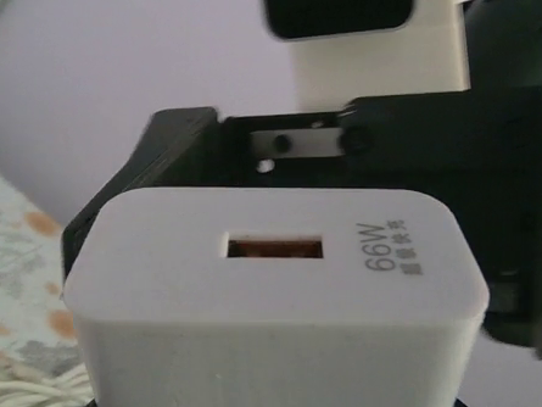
**Question:** I want to know how far point column 128, row 116 is from point column 272, row 221. In cm, please.
**Answer:** 67.9

**Question:** What's the spatial distance between point column 240, row 163 and point column 72, row 104, in cm?
**Answer:** 63.3

**Question:** Point column 113, row 82 or point column 157, row 373, farther from camera?
**Answer:** point column 113, row 82

**Question:** quick check: point column 128, row 116 or point column 272, row 221 closer to cam?
**Answer:** point column 272, row 221

**Question:** Not the pixel distance, the real one: how far is point column 283, row 34 from point column 157, row 373, in cm?
**Answer:** 12.0

**Question:** Next: point column 72, row 104 or point column 240, row 163, which is closer to the camera?
**Answer:** point column 240, row 163

